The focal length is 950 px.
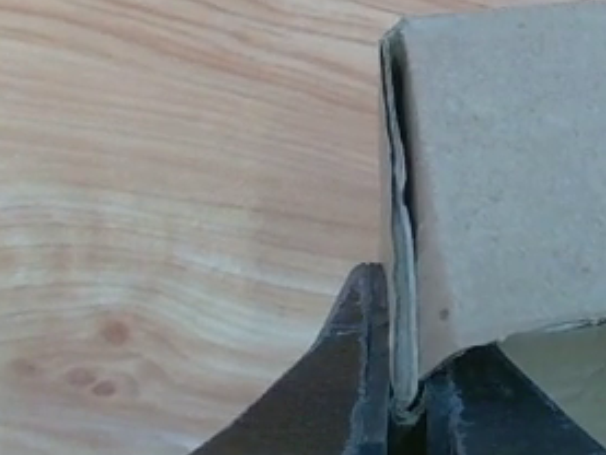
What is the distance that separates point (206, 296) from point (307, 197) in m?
0.030

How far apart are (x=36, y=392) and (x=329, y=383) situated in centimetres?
11.3

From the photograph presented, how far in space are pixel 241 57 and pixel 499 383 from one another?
13.9 centimetres

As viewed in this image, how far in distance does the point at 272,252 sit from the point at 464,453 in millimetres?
126

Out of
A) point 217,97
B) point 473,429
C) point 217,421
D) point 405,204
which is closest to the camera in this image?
point 473,429

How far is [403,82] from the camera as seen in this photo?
0.113 metres

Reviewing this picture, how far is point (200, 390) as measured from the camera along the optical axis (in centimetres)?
19.4

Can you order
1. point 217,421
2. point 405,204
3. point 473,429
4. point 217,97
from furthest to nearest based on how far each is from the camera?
point 217,97 > point 217,421 > point 405,204 > point 473,429

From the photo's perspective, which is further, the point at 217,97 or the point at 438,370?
the point at 217,97

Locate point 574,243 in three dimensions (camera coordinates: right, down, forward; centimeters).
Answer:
(2.8, 0.2, 9.7)

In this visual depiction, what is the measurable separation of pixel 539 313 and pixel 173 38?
0.150 m

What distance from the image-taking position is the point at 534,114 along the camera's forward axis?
4.13 inches

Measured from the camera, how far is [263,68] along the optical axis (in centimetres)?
21.9

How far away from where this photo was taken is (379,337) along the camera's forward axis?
11.3 cm

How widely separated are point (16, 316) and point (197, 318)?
3.7 cm

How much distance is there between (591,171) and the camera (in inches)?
3.96

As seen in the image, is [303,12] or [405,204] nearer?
[405,204]

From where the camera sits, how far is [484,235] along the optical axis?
9.9 cm

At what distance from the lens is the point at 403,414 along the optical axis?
0.314 feet

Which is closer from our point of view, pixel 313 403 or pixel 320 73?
pixel 313 403

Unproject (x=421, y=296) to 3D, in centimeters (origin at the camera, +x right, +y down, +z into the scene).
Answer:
(1.3, 0.7, 10.1)

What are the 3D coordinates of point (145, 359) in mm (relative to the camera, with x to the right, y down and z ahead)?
(-31, 26, 197)

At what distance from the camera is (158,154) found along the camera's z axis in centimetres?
21.3
